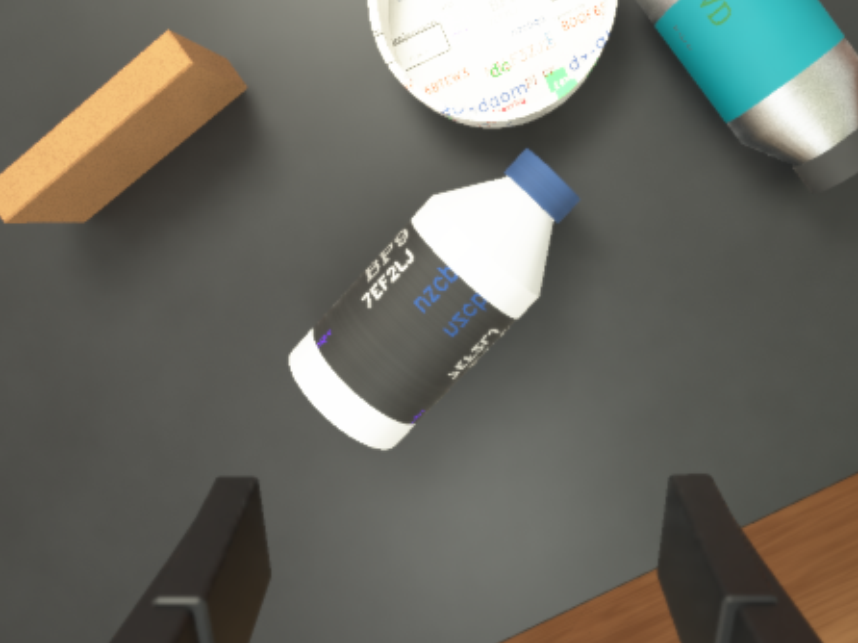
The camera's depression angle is 78 degrees.
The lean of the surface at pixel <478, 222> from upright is 52 degrees.
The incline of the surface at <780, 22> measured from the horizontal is 5 degrees.
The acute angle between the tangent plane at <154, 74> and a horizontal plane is 0 degrees.
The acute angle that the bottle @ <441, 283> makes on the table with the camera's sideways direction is 47 degrees.
